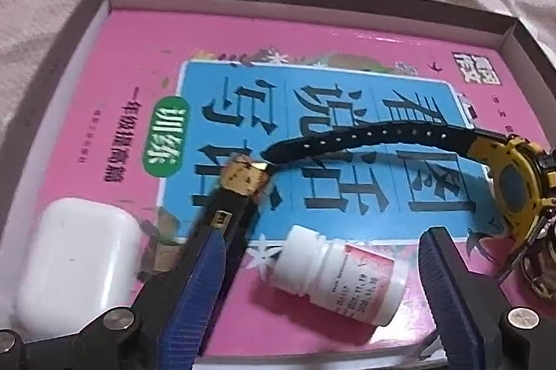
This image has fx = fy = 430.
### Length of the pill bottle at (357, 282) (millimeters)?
45

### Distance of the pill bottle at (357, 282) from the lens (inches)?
5

